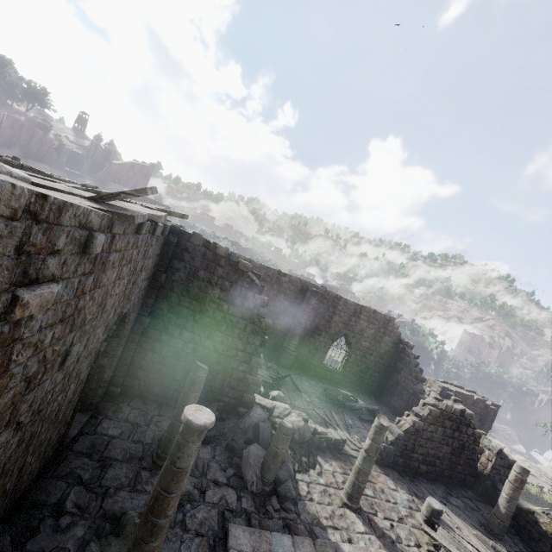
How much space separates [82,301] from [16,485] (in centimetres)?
415

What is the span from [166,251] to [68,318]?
18.9ft

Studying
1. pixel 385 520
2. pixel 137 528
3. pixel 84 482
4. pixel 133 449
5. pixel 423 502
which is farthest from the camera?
pixel 423 502

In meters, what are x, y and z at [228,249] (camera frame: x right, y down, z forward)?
(-1.91, -1.05, 11.02)

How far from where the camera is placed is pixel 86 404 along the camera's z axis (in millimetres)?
9180

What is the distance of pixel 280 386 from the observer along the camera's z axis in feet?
55.3

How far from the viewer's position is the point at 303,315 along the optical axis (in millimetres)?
21578

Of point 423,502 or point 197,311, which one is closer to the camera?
point 197,311

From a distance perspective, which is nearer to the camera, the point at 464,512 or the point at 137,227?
the point at 137,227

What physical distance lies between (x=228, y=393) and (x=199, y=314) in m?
3.65

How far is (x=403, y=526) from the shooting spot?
10.1 m

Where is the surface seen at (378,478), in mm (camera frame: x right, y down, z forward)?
(4574, 9051, 12352)

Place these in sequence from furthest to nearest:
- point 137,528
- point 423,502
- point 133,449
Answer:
1. point 423,502
2. point 133,449
3. point 137,528

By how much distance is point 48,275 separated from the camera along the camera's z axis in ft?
12.5

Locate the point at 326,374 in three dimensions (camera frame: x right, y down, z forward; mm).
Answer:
(4202, 8224, 22984)

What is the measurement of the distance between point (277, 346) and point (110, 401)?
13393mm

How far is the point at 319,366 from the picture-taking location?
22797 mm

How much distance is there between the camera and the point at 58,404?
6.17 m

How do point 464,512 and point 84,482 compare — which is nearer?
point 84,482

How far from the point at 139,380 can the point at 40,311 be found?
26.8 feet

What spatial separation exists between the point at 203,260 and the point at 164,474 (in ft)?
24.3

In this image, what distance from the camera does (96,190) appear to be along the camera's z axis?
8000 millimetres

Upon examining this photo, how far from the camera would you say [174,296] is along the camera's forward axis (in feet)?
36.0
